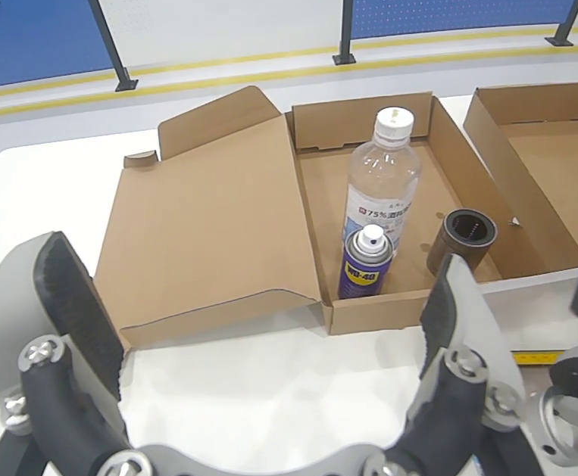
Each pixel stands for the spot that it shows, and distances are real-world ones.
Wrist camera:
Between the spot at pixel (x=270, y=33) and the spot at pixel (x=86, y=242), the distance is 227.3 centimeters.
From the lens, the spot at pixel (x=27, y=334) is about 8.2 centimeters away.
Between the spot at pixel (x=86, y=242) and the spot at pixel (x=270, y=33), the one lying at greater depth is the spot at pixel (x=270, y=33).
